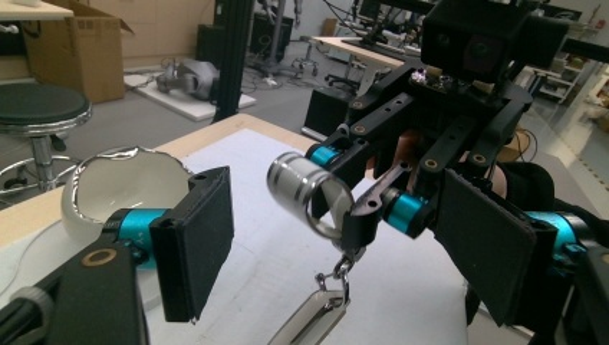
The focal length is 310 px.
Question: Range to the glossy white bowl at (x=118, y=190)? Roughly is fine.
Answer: 362 millimeters

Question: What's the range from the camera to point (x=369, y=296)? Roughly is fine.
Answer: 394 millimeters

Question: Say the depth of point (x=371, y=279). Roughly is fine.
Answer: 420 millimeters

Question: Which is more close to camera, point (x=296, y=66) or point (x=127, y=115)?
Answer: Point (x=127, y=115)

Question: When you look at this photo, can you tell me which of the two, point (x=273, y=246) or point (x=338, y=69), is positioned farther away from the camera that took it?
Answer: Point (x=338, y=69)

